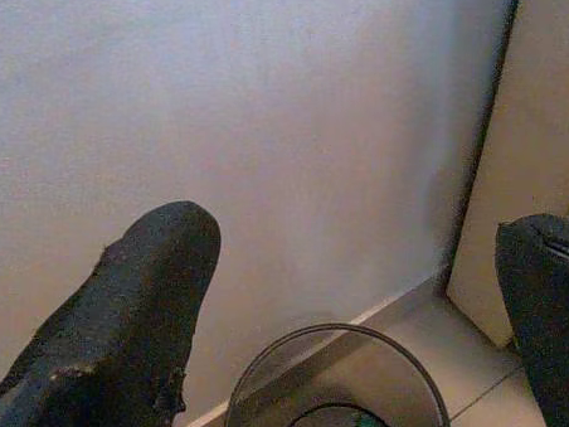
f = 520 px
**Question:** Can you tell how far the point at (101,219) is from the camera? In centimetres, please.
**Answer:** 39.1 centimetres.

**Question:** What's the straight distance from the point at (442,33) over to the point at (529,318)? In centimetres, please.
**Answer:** 42.5 centimetres.

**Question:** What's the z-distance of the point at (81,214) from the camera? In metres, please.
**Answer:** 0.379 metres.

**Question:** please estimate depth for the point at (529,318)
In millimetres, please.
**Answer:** 86 millimetres.

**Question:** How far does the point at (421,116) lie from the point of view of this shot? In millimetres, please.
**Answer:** 527 millimetres.

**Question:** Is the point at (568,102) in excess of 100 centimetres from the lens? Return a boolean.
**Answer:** False

